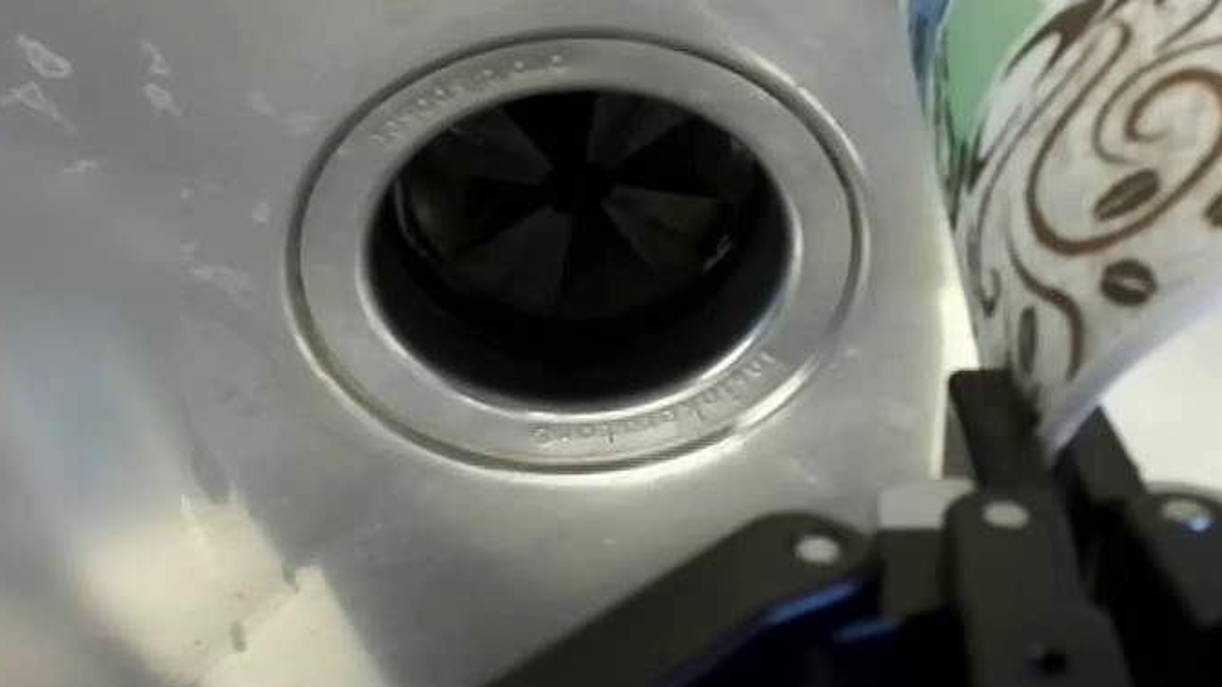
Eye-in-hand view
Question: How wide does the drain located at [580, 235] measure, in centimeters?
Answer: Roughly 11.6 centimeters

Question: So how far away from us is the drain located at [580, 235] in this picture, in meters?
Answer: Roughly 0.308 meters

